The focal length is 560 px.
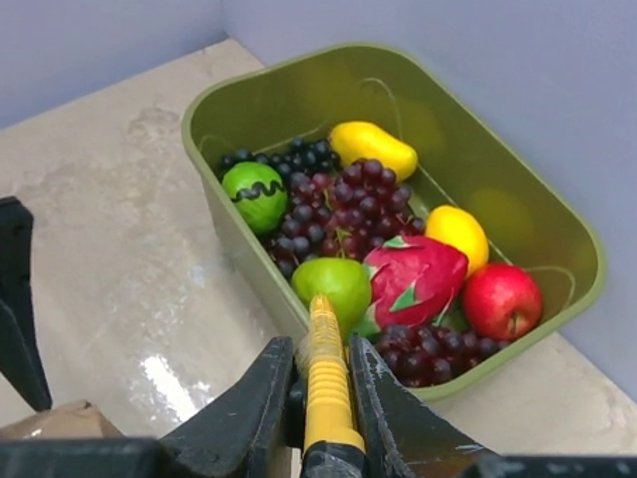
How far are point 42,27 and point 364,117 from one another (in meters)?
0.428

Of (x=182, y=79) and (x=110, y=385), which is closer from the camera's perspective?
(x=110, y=385)

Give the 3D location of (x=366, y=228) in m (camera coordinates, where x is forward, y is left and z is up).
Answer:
(0.603, -0.052, 0.011)

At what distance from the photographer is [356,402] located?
4.34 inches

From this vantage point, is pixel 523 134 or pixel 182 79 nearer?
pixel 523 134

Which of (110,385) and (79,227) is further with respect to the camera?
(79,227)

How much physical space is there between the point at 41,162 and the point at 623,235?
0.678 metres

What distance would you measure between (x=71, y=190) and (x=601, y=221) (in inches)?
23.68

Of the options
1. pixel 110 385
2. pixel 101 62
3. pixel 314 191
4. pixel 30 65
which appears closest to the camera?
pixel 110 385

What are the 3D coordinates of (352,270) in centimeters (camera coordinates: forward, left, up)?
(48.9, -3.0, -2.8)

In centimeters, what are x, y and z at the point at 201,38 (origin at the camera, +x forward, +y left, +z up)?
(90.1, 18.5, 31.6)

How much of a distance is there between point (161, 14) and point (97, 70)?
123 millimetres

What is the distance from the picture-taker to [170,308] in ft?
1.982

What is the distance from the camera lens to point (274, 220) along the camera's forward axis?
1.933ft

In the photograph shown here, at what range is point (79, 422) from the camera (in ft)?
1.016

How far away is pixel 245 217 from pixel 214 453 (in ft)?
1.654

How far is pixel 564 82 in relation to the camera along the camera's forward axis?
49.2cm

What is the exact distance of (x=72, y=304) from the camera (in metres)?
0.599

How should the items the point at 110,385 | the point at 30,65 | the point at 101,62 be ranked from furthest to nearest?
the point at 101,62 → the point at 30,65 → the point at 110,385

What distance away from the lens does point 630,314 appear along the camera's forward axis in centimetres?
53.7

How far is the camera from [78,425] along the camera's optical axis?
1.012 feet

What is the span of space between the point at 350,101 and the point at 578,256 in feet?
1.049

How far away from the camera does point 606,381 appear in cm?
58.7
